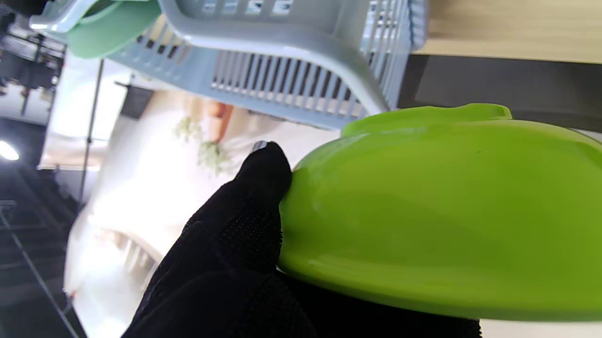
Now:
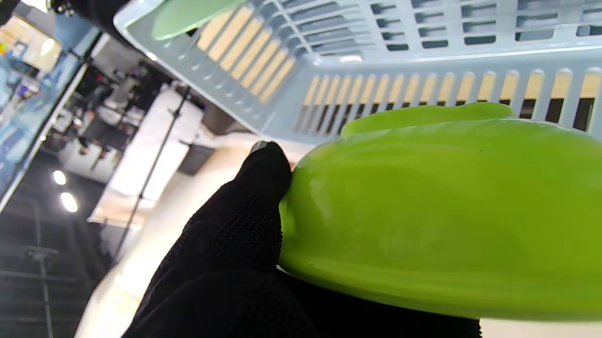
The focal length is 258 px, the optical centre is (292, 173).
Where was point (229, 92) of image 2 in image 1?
[147, 62]
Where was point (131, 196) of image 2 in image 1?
[79, 139]
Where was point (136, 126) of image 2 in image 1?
[60, 58]
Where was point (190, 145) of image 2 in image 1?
[127, 86]
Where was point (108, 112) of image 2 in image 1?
[18, 42]
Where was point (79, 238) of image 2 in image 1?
[32, 185]
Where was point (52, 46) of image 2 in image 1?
out of view
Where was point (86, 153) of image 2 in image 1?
[7, 93]
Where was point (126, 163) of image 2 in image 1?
[61, 103]
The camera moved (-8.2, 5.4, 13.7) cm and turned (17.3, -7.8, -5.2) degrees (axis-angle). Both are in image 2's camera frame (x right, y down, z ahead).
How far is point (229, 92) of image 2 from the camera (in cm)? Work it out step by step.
In image 1: (147, 62)
Lens distortion: small
Without the rotation = (147, 62) rotated by (-17.3, 7.8, 5.2) degrees = (205, 140)
Shift in y = 140 - 92 = 48 px
Pixels from centre = 140 - 173 = -33 px
Depth = (focal length * move down - pixels from centre * move ahead) / shift = (258 * 5.4 - (-33) * 13.7) / 48 = (1393.2 - (-452.1)) / 48 = 1845.3 / 48 = 38.4 cm
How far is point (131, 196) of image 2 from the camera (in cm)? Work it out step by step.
In image 1: (79, 139)
Lens distortion: small
Without the rotation = (79, 139) rotated by (-17.3, 7.8, 5.2) degrees = (133, 201)
Shift in y = 201 - 196 = 5 px, too small to triangulate
Estimated depth: about 276.4 cm
